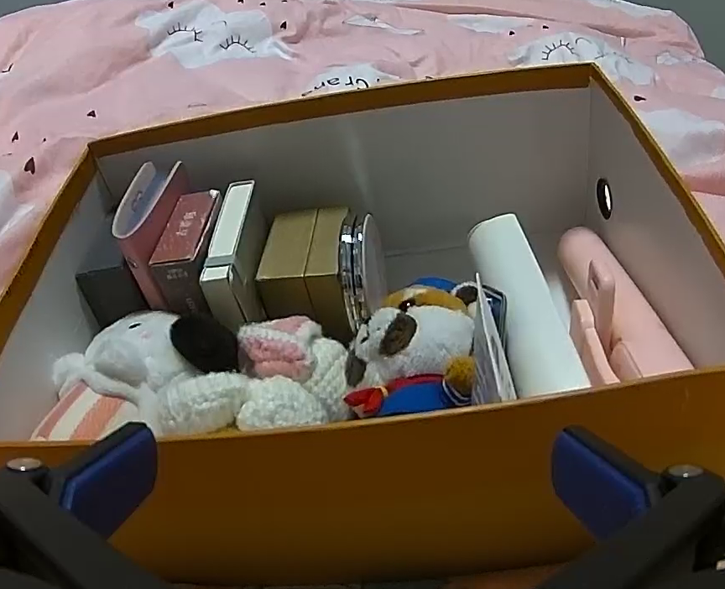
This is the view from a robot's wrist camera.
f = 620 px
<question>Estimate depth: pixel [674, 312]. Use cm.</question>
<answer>24.5 centimetres.</answer>
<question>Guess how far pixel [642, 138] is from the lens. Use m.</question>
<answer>0.258 metres.</answer>
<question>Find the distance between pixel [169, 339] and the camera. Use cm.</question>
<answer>27.4 centimetres.</answer>
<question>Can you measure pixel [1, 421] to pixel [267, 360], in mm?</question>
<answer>120 millimetres.</answer>
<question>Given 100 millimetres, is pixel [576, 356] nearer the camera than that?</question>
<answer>No.</answer>
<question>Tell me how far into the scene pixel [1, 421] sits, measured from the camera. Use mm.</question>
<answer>234 millimetres.</answer>
